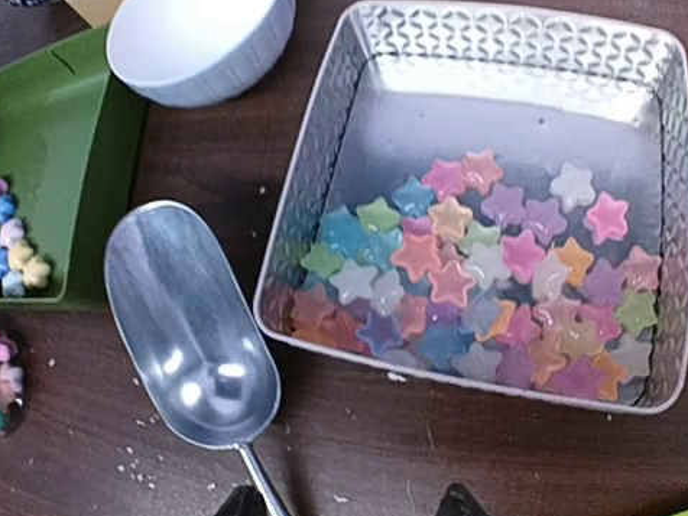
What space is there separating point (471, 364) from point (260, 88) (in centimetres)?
20.5

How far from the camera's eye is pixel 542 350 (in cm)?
19.5

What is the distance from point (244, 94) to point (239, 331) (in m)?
0.154

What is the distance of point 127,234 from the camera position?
204 mm

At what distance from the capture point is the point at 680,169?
18.1cm

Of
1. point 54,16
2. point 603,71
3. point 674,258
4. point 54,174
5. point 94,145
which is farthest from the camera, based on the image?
point 54,16

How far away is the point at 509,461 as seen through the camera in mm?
198

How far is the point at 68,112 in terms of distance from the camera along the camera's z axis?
0.335 metres

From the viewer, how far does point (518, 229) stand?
0.219 metres

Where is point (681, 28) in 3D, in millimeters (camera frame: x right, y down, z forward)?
(206, -138, 227)

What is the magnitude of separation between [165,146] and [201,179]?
0.140ft

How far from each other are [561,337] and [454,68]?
0.503 ft

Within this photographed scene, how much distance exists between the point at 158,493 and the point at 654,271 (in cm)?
27.6

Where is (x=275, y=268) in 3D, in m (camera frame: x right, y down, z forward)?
(-0.030, 0.004, 0.213)

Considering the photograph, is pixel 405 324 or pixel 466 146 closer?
pixel 405 324

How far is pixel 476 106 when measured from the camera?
246 mm

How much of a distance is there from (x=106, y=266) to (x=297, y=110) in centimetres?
14.3

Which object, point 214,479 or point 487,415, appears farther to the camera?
point 214,479

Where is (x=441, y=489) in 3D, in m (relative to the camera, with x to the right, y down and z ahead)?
(0.044, 0.105, 0.203)

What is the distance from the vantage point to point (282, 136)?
0.276 metres

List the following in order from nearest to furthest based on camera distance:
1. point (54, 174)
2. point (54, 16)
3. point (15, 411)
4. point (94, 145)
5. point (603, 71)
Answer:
point (603, 71), point (94, 145), point (15, 411), point (54, 174), point (54, 16)

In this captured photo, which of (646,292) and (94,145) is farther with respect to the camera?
(94,145)

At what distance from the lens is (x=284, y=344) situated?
0.240 m
